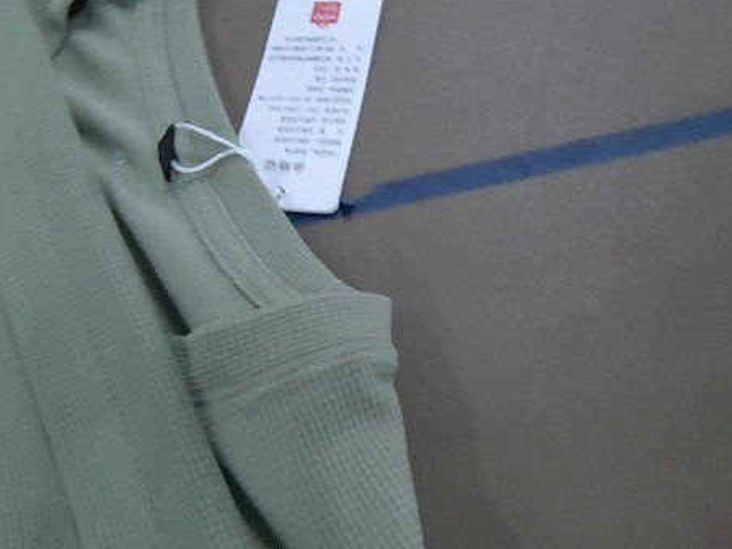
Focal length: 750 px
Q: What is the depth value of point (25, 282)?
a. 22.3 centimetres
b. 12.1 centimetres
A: a
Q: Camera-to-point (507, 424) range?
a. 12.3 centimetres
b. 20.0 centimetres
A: b
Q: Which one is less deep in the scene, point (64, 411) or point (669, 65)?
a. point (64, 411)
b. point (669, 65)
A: a
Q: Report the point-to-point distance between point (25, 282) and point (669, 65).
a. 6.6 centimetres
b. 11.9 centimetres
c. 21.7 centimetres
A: c
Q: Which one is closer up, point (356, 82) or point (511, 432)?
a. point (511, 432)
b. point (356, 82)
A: a
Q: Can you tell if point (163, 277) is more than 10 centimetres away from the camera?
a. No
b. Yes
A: b
